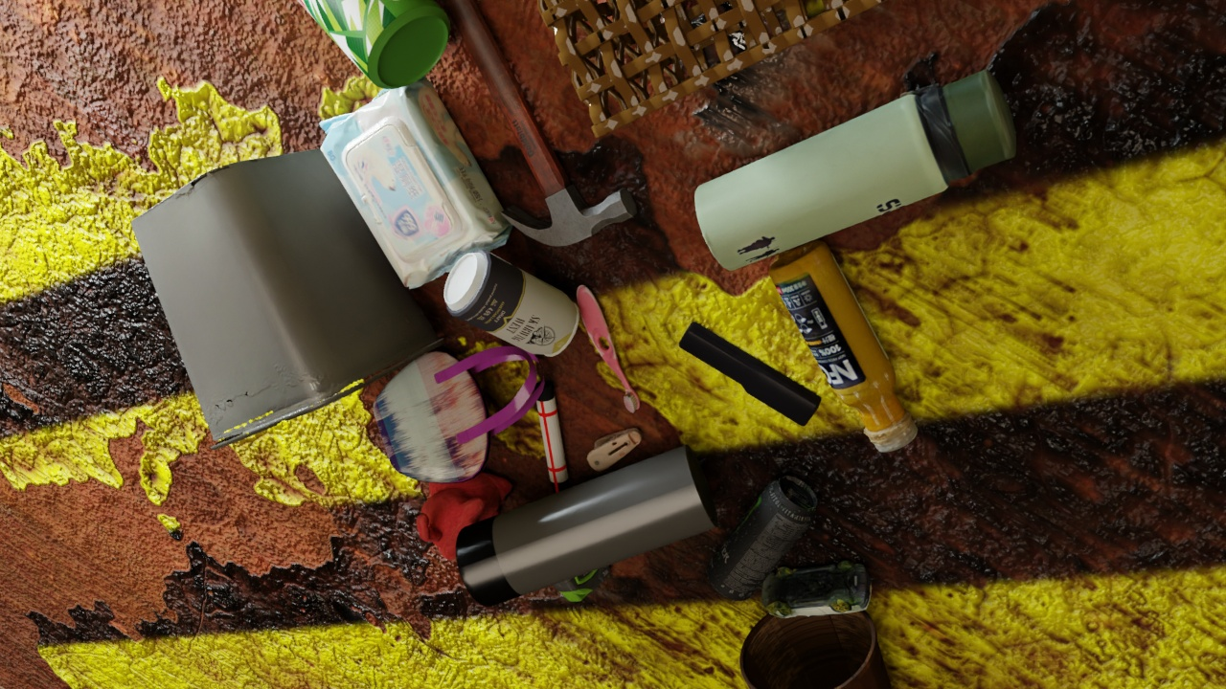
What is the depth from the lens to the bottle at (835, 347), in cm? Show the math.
Opposite edges: (792, 249), (899, 448)
True size parallel to the image plane ≈ 19.0 cm
Size in the image = √((899 − 792)² + (448 − 249)²) = 226 px
Focal length ≈ 880 px
Depth = focal length × true size ÷ size in the image = 880 × 19.0 ÷ 226 = 74.0 cm
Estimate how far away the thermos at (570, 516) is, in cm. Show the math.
Opposite edges: (459, 572), (700, 486)
True size parallel to the image plane ≈ 24.7 cm
Size in the image = √((700 − 459)² + (572 − 486)²) = 256 px
Depth = focal length × true size ÷ size in the image = 880 × 24.7 ÷ 256 = 84.9 cm
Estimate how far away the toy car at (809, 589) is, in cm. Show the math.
Opposite edges: (761, 595), (870, 584)
True size parallel to the image plane ≈ 10.6 cm
Size in the image = √((870 − 761)² + (595 − 584)²) = 110 px
Depth = focal length × true size ÷ size in the image = 880 × 10.6 ÷ 110 = 84.8 cm
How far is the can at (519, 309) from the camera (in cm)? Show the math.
Opposite edges: (448, 273), (574, 336)
True size parallel to the image plane ≈ 12.9 cm
Size in the image = √((574 − 448)² + (336 − 273)²) = 141 px
Depth = focal length × true size ÷ size in the image = 880 × 12.9 ÷ 141 = 80.5 cm
